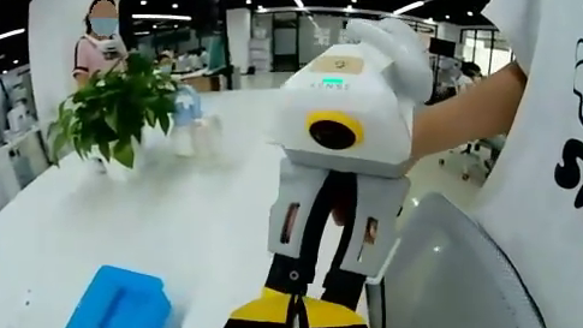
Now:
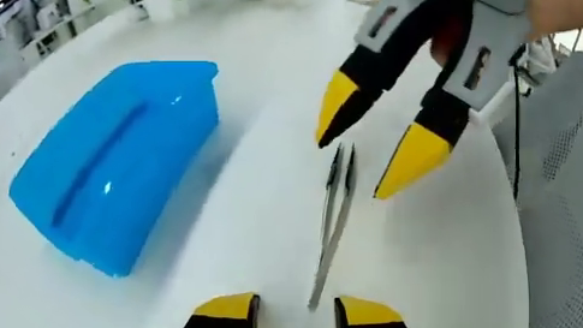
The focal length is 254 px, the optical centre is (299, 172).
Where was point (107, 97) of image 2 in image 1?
[101, 287]
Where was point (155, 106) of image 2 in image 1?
[131, 289]
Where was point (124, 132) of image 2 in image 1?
[116, 307]
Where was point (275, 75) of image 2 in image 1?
[203, 261]
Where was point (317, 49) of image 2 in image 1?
[233, 227]
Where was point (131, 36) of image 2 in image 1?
[96, 197]
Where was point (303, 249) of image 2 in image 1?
out of view
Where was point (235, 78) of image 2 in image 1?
[177, 265]
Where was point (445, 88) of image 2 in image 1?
moved
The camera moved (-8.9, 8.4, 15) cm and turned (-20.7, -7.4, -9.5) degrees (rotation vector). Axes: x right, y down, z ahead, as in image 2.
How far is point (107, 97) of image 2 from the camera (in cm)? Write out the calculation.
In image 1: (101, 287)
Lens distortion: too large to triangulate
Estimated depth: about 18.0 cm
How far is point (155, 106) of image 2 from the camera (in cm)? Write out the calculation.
In image 1: (131, 289)
Lens distortion: too large to triangulate
Estimated depth: about 21.9 cm
